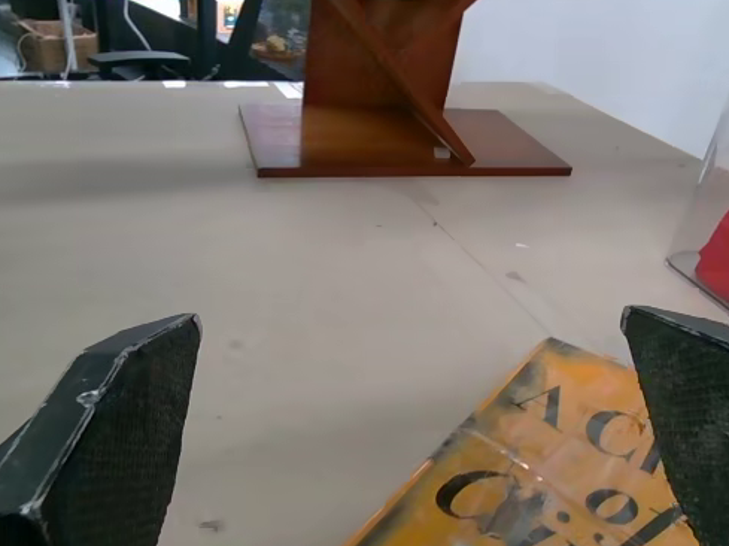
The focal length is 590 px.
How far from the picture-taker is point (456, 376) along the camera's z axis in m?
0.290

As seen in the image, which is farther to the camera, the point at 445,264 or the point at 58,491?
the point at 445,264

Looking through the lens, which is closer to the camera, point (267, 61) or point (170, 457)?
point (170, 457)

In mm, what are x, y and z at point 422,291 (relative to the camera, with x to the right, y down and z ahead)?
(35, 11, 357)

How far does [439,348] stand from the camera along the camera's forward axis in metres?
0.309

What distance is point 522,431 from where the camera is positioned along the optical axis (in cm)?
25.2

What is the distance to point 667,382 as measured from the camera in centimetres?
8.9

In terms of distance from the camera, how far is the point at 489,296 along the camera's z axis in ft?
1.178

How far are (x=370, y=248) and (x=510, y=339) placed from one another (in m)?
0.117

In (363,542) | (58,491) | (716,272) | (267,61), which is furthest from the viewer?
(267,61)

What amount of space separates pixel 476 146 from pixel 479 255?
7.82 inches

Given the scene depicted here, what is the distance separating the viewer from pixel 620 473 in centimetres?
22.8

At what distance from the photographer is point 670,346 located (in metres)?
0.089

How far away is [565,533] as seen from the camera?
0.674ft

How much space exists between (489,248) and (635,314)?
312 mm

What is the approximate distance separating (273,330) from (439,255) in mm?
137

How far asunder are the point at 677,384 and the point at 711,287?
0.342 m

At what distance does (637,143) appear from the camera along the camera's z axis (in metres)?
0.646

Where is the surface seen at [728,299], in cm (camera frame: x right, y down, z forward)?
(22.8, 1.6, 36.8)

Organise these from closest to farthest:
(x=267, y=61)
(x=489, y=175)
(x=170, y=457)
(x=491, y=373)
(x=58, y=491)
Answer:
(x=58, y=491)
(x=170, y=457)
(x=491, y=373)
(x=489, y=175)
(x=267, y=61)

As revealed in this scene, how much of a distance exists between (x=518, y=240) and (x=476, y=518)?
0.248 meters

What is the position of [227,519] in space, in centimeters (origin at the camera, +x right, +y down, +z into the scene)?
(-4.9, 8.8, 20.9)

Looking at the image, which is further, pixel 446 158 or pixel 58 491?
pixel 446 158
